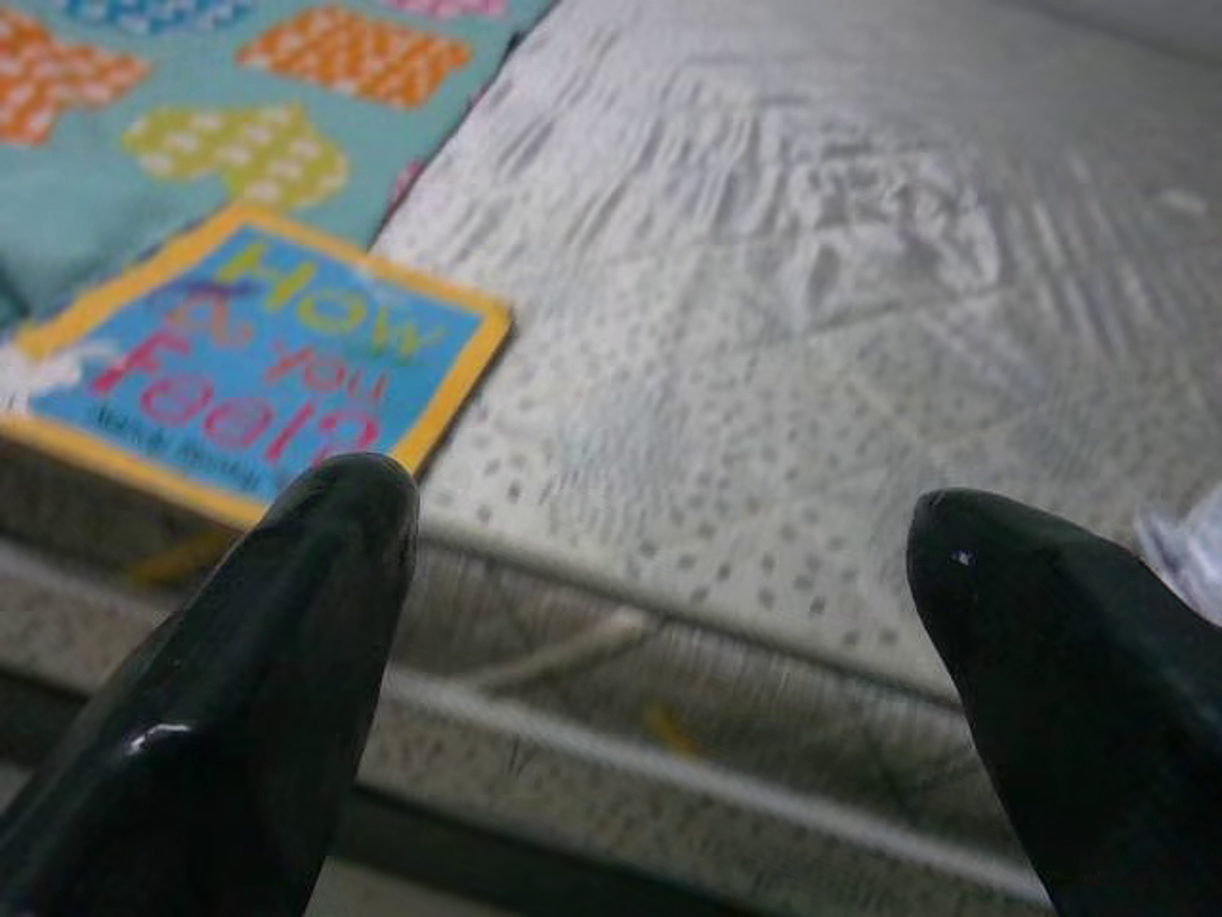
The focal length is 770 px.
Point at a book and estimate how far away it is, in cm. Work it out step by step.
Pixel: (264, 348)
Opposite edges: (74, 302), (438, 441)
Size in pixels = √((438 - 74)² + (441 - 302)²) = 390 px
Physical size ≈ 16.8 cm
Distance = focal length · physical size / size in pixels = 770 · 16.8 / 390 = 33.2 cm
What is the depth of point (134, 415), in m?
0.293
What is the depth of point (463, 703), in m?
0.327
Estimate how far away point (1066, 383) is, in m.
0.486
